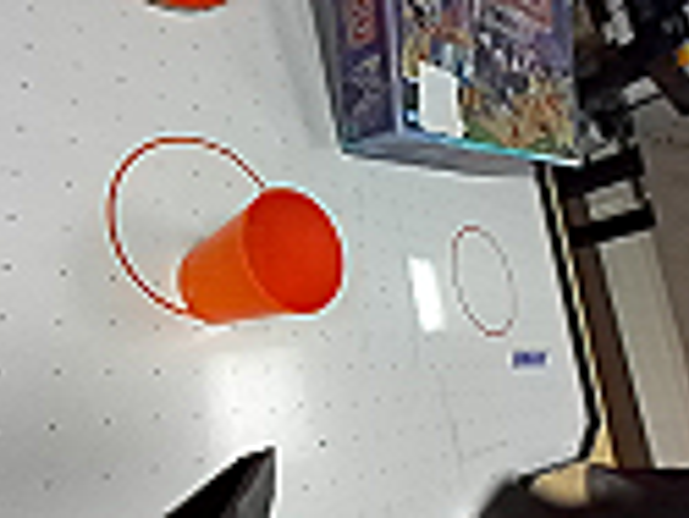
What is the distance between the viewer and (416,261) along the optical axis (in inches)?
17.88

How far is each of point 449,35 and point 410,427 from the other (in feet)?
1.088

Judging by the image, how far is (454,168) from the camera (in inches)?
20.36

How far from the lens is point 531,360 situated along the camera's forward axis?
1.823ft

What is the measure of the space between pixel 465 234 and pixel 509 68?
6.85 inches

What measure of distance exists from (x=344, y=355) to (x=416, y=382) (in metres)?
0.082

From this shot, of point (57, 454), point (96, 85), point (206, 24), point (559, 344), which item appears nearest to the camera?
point (57, 454)

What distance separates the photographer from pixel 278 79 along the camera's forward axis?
0.388 meters

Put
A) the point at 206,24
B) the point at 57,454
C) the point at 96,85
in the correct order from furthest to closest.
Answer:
1. the point at 206,24
2. the point at 96,85
3. the point at 57,454

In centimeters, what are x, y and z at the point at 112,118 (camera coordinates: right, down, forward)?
(-13.4, -8.2, 29.0)

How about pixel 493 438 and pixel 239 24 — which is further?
pixel 493 438

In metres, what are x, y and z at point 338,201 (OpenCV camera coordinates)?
(-0.004, -0.047, 0.403)

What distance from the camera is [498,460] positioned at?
465 mm

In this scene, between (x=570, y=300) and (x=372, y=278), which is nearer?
(x=372, y=278)

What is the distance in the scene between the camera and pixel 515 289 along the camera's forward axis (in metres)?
0.569

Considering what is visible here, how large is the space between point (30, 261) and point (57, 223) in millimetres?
24

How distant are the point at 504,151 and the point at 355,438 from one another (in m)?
0.310

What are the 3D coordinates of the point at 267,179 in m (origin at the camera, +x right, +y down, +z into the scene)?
(-0.055, -0.057, 0.357)

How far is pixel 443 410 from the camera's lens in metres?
0.427

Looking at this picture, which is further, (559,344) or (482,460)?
(559,344)

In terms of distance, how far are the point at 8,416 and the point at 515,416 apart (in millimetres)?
437

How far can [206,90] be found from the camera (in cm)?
34.0

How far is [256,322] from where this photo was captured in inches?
12.72
